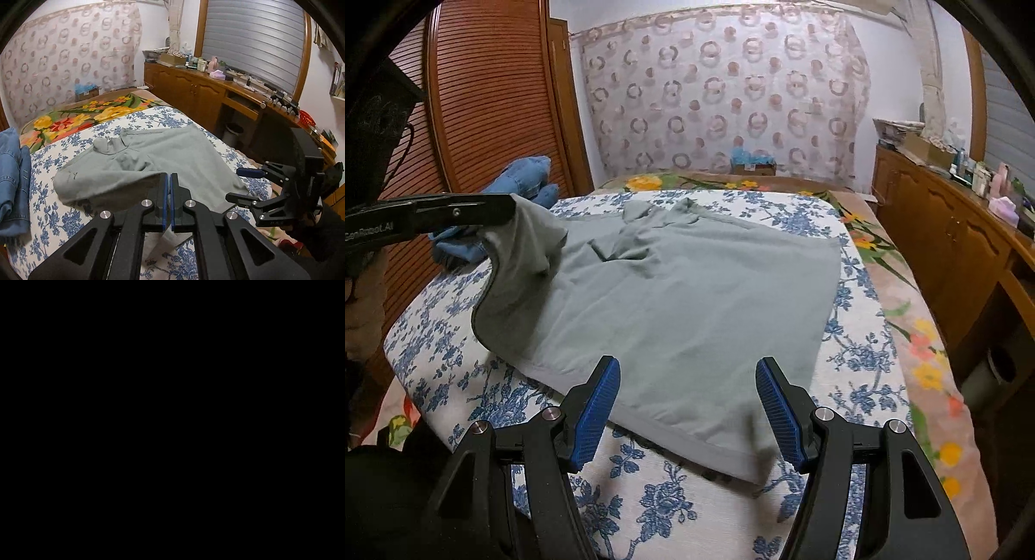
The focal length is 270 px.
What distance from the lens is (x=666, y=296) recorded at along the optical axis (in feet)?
0.619

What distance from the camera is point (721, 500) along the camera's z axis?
0.090 m

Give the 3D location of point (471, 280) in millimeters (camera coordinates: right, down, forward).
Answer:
(-260, -13, 246)

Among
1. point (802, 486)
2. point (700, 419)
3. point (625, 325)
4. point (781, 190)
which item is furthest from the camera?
point (781, 190)

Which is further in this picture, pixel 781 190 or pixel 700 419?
pixel 781 190

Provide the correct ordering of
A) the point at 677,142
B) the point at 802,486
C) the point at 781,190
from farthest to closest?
the point at 677,142
the point at 781,190
the point at 802,486

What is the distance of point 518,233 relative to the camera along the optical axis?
149mm

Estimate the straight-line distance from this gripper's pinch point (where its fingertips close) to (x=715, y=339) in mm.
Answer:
34

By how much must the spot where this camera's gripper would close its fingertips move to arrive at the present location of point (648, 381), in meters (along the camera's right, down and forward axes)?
(-0.021, 0.012, 0.010)

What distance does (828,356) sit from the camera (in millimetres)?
139

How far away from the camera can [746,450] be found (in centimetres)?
10.5

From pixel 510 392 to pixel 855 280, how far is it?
0.860ft

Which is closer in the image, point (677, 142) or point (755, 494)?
point (755, 494)

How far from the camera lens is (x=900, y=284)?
490mm

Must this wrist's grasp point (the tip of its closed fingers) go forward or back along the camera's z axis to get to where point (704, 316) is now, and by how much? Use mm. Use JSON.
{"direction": "forward", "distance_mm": 41}

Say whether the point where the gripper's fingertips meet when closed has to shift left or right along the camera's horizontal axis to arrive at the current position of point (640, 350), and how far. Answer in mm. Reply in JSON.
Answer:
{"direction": "left", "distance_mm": 28}

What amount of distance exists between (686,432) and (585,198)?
390 mm

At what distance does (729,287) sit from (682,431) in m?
0.108

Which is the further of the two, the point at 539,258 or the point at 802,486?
the point at 539,258

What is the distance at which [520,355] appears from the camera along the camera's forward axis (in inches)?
6.17

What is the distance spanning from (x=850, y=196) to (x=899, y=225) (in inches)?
18.08

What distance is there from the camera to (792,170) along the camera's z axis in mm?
1529

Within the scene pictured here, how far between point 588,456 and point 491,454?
0.102 feet

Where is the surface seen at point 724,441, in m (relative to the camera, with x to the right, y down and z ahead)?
(0.018, 0.070, 0.110)

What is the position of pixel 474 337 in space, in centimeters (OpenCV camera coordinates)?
(-18.1, 4.0, 17.3)

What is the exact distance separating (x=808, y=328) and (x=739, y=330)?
44 mm

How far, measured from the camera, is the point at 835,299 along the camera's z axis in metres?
0.171
